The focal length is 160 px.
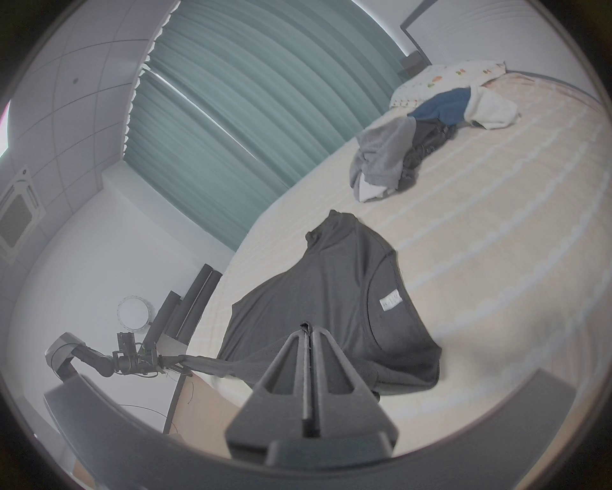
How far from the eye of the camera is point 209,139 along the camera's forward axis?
1.470 meters

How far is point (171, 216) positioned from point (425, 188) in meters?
2.984

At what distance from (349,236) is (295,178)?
1.520 metres

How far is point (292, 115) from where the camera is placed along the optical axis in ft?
4.133

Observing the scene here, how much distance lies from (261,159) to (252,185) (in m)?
0.352

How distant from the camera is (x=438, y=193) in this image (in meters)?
0.253

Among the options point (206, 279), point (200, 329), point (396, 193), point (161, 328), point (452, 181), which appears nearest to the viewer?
point (452, 181)

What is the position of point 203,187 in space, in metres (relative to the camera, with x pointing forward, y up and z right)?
(1.927, 0.759, -1.361)

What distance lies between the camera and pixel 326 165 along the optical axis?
3.529 ft

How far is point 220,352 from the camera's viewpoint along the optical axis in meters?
0.464

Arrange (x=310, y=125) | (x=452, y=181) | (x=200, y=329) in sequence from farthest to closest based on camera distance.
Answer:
(x=310, y=125), (x=200, y=329), (x=452, y=181)

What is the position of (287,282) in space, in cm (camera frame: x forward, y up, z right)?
(45.0, -10.3, -5.0)

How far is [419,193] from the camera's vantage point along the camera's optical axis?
11.47 inches

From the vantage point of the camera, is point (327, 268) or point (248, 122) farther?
point (248, 122)

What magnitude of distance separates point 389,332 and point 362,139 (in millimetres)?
438

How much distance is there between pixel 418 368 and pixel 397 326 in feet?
0.201

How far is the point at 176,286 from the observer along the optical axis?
1.937 metres

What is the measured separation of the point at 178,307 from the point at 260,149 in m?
2.212

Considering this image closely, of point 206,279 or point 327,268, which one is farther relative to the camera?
point 206,279

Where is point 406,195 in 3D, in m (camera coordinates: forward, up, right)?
(0.318, 0.108, 0.221)

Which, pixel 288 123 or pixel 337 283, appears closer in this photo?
pixel 337 283

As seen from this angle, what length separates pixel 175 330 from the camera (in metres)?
1.651

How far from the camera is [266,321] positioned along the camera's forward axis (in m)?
0.404
